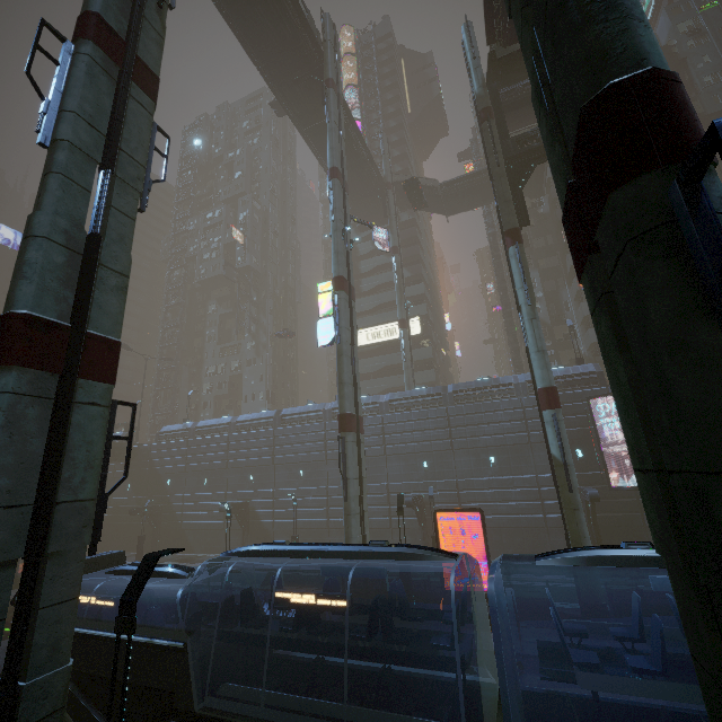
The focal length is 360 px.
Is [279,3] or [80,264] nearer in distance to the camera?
[80,264]

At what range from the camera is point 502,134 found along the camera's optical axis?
23.1 m

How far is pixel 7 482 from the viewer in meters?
6.48

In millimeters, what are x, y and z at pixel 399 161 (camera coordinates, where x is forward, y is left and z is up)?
(56656, -6108, 31249)

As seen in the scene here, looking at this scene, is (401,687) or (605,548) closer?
(605,548)

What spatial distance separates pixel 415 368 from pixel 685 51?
164ft

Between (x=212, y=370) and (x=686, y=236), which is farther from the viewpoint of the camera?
(x=212, y=370)

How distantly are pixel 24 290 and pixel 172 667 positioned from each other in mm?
8908

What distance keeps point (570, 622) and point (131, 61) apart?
721 inches

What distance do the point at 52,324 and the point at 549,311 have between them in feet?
148

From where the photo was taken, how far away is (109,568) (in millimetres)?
12266

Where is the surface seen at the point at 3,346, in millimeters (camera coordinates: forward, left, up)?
(6895, 6819, 269)

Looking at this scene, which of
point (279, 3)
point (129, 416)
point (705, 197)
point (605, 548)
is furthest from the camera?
point (129, 416)

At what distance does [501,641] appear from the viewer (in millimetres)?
6289

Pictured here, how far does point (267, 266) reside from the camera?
63.8 metres

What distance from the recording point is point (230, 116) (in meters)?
79.8

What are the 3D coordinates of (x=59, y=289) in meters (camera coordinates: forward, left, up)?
(7.81, 6.53, 1.55)

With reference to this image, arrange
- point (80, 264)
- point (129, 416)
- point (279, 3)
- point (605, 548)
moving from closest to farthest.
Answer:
point (605, 548) → point (80, 264) → point (279, 3) → point (129, 416)

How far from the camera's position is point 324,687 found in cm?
871

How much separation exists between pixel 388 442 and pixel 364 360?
1787cm

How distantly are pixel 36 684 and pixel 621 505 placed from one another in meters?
30.5

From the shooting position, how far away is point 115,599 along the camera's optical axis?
9.76 m

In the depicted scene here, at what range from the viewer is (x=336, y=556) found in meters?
8.59
